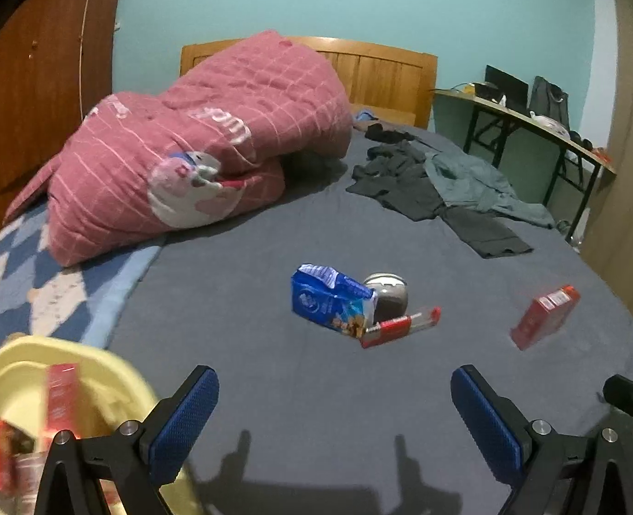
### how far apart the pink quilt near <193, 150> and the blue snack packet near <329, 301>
260mm

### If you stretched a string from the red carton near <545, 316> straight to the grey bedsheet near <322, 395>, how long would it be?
249mm

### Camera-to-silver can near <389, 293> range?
286mm

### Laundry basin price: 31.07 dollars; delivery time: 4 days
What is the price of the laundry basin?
The laundry basin costs 31.07 dollars.

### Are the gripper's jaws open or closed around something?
The jaws are open and not holding anything.

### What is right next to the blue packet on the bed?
a silver can and a slim red box

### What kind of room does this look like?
It looks like a bedroom, with a bed and a desk in the corner.

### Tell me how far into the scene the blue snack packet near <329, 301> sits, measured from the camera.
270mm

